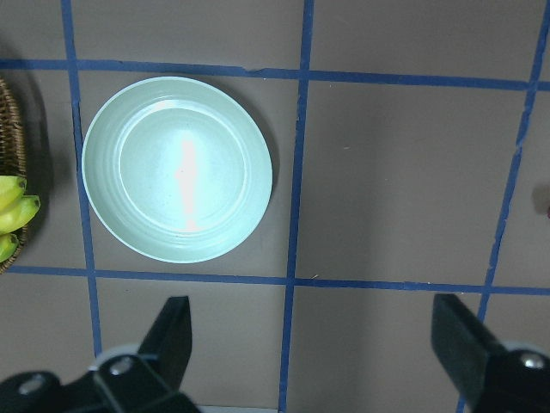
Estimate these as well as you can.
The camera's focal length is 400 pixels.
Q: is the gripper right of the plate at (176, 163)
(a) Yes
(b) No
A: a
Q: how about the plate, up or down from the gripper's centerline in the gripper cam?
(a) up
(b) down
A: a
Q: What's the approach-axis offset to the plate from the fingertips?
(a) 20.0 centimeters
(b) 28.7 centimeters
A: b
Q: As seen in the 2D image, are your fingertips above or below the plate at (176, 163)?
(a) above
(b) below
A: b
